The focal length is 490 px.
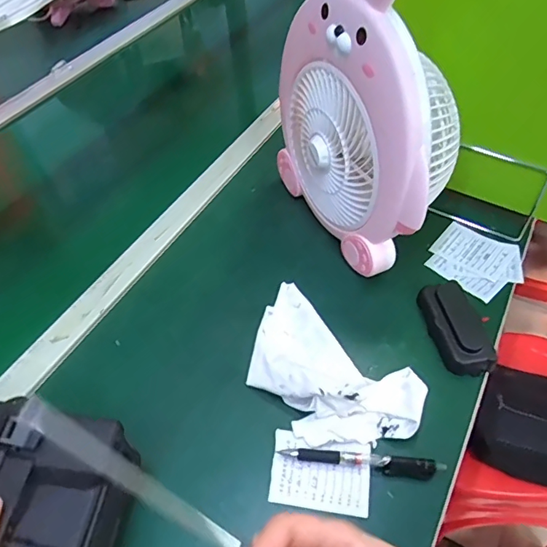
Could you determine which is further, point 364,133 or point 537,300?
point 537,300

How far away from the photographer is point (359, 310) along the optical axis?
0.549 metres

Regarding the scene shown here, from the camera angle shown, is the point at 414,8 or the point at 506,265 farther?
the point at 414,8

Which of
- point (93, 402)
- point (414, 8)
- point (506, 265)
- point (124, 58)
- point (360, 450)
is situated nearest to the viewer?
point (360, 450)

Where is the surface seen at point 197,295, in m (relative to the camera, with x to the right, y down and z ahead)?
(-0.090, 0.027, 0.578)

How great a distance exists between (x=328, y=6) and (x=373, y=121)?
0.118m

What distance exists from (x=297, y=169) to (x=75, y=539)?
45.9cm

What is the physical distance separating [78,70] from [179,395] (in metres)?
0.740

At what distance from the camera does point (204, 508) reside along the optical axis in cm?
42.4

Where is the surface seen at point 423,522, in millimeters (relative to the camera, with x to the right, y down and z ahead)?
(128, 212, 415)

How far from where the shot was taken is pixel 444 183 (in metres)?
0.558

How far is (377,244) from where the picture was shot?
0.533m

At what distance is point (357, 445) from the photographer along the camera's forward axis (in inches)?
17.60

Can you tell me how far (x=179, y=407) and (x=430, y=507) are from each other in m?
0.250

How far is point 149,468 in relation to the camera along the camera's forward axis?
448 mm

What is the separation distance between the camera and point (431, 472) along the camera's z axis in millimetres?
427

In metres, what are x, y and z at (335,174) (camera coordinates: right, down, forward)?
(0.068, -0.109, 0.534)

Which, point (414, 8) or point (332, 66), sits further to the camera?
point (414, 8)

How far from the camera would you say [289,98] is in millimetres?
591

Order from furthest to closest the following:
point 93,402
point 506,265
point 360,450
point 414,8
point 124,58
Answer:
1. point 124,58
2. point 414,8
3. point 506,265
4. point 93,402
5. point 360,450

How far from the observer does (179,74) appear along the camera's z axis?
4.949 feet

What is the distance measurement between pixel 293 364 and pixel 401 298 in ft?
0.536

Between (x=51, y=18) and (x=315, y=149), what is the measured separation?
2.839ft
